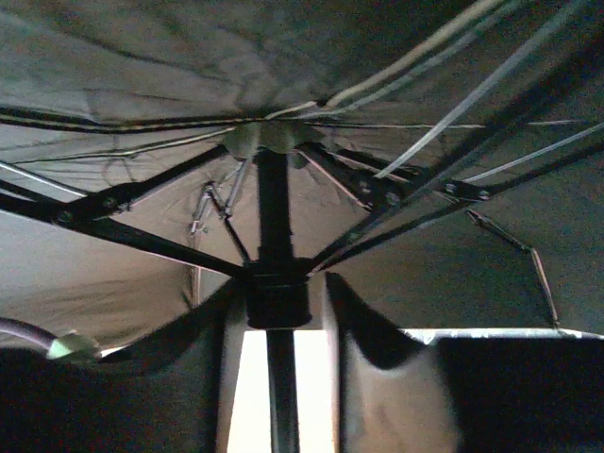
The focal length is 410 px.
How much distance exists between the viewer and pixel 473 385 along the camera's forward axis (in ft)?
0.101

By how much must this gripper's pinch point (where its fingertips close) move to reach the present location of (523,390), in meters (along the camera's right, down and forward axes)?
(0.023, -0.007, -0.119)

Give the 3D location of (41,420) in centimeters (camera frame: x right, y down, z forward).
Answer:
(-1.9, 1.4, 2.9)

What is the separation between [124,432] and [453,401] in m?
0.025

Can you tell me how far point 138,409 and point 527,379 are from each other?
31mm

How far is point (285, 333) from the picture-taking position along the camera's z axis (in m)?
0.132

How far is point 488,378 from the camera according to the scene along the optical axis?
0.102 ft

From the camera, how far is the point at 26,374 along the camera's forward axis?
0.031 meters

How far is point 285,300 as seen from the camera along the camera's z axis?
0.423 ft

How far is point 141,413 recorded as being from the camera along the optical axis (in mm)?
34

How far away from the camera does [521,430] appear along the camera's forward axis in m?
0.029

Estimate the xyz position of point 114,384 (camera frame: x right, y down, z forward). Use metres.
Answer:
(-0.014, 0.012, 0.031)

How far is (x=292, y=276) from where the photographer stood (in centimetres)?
12.9

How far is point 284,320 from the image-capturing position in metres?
0.129

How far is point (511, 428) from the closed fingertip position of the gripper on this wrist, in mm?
122

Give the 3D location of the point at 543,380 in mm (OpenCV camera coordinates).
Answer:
(19, 12, 31)
